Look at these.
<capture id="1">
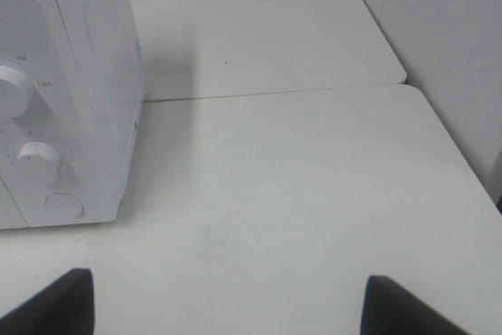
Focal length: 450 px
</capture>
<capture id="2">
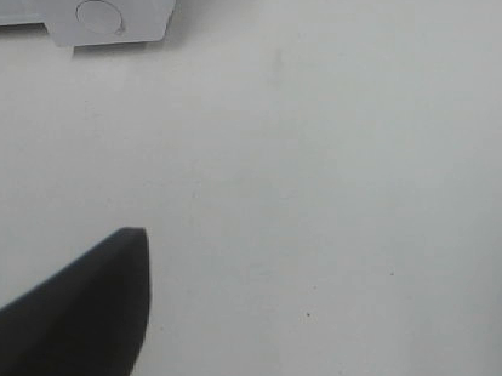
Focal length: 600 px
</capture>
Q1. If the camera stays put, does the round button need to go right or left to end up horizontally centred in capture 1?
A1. right

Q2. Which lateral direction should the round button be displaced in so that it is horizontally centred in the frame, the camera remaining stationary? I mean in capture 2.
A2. right

